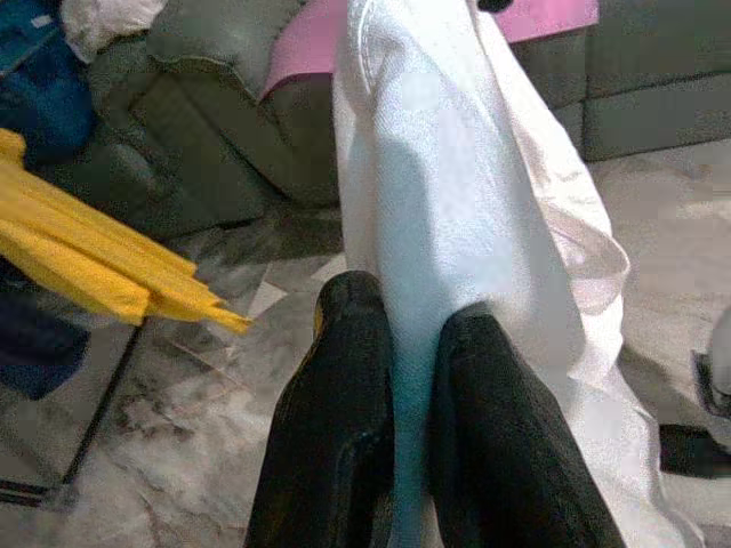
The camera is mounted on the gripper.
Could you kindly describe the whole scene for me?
Two black gripper fingers reach in from the bottom of the view, over a long pale garment or piece of fabric. Behind it is a grey-green padded seat with something pink on it, and yellow fabric hangs at the left. A dark blue item sits at the upper left, and part of a dark frame shows at the lower left.
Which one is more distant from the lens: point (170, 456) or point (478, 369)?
Point (170, 456), I'd say.
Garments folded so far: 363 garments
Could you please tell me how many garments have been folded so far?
363 garments
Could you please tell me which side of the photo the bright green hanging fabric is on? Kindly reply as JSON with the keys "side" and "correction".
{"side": "left", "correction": "The bright hanging fabric is yellow, not green."}
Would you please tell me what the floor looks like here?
The floor is a shiny, marble-like surface with grey and whitish patterning.
